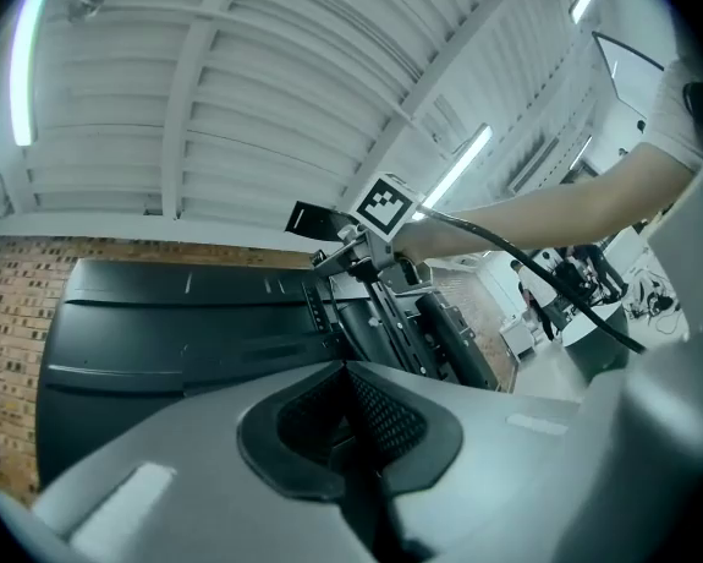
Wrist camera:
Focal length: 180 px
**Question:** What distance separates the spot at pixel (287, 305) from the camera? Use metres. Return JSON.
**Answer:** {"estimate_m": 0.357}

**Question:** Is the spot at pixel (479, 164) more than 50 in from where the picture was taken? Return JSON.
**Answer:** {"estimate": true}

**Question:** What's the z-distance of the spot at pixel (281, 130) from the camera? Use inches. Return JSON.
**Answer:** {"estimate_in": 39.7}

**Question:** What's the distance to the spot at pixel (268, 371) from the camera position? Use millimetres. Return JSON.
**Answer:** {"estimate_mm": 179}

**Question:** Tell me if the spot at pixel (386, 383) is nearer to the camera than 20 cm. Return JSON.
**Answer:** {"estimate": true}

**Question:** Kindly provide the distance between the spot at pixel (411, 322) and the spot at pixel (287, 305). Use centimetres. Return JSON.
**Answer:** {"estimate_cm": 25.6}

